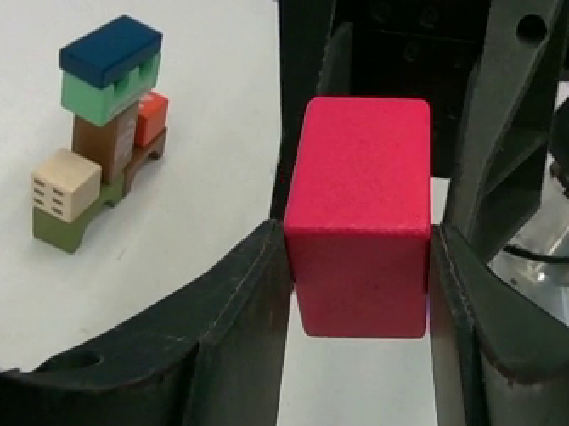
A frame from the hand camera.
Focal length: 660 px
- the wood block tower near 99,148 camera range: 0.454 m.
- the point at 445,61 depth estimate: 0.206 m.
- nearer the camera, the point at 169,80 or the point at 495,194: The point at 495,194.
- the point at 354,170-the point at 179,358 closer to camera: The point at 179,358.
